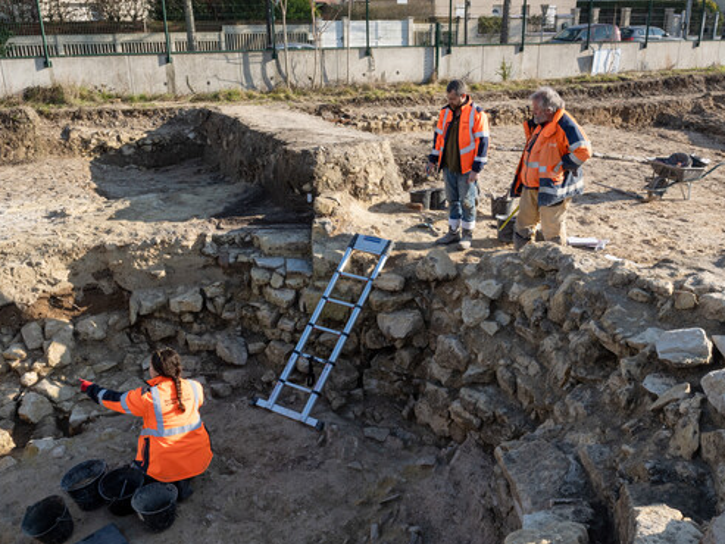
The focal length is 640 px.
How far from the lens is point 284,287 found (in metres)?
6.39

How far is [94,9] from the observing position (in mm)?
15114

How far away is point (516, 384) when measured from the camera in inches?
195

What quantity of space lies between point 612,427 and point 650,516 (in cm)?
115

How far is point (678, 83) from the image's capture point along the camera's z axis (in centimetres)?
1852

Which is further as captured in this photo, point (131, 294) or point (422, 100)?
point (422, 100)

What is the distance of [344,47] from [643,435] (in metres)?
13.9

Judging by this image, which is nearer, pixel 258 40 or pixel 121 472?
pixel 121 472

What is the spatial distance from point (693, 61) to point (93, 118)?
65.2ft

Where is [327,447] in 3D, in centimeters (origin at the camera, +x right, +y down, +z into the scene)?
(-29, 146, 533)

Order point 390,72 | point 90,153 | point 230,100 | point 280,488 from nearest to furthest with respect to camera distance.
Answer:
1. point 280,488
2. point 90,153
3. point 230,100
4. point 390,72

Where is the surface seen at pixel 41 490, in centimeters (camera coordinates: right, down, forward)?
(-246, 168, 501)

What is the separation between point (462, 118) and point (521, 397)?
2625 mm

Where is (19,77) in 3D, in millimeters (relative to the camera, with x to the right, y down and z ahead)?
(-6761, -3853, 12876)

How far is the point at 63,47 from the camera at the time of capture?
47.4 ft

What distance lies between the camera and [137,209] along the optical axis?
7778 mm

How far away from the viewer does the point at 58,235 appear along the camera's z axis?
6.73m

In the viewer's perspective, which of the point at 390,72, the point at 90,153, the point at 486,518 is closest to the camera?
the point at 486,518

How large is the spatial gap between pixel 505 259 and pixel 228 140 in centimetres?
583

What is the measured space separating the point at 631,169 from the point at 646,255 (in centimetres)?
471

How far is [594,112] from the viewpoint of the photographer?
15391 millimetres

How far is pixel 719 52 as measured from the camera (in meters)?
22.7
